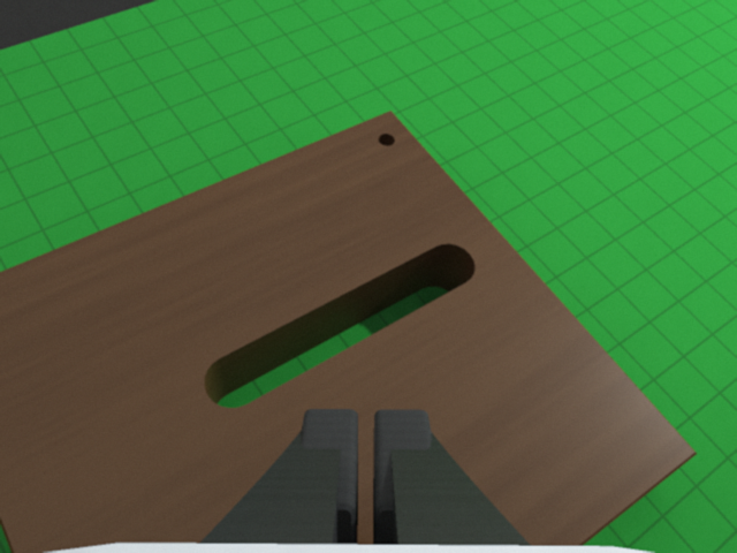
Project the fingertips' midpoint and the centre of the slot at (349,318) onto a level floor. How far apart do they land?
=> 4.0 centimeters.
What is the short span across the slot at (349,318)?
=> 1.1 centimeters.
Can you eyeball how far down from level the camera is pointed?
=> 57°.
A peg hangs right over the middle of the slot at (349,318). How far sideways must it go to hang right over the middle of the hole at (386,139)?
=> 5.3 centimeters.
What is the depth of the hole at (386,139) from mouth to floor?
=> 0.4 centimeters.
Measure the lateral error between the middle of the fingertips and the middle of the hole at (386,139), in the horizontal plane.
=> 9.2 centimeters.
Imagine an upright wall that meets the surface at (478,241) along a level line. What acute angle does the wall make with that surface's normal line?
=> 0°.
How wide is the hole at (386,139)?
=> 0.4 centimeters.
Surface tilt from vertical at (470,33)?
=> 90°.
